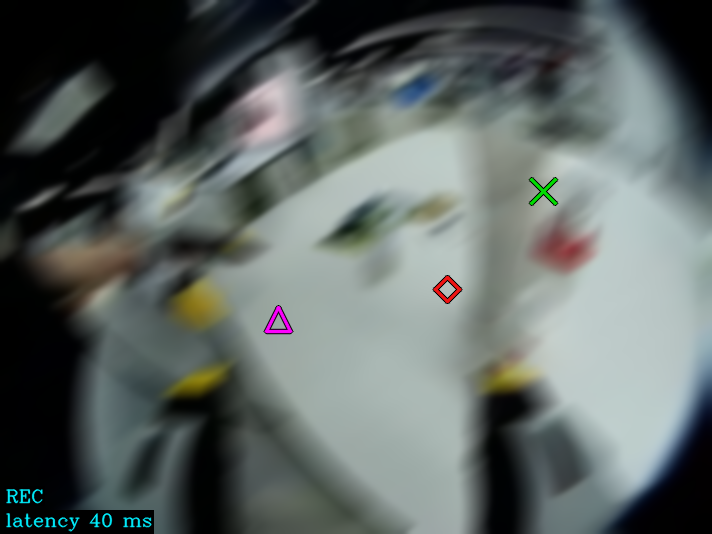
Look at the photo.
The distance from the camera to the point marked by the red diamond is 0.26 meters.
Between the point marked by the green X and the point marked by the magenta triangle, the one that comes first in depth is the point marked by the green X.
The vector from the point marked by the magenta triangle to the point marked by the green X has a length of 0.32 meters.
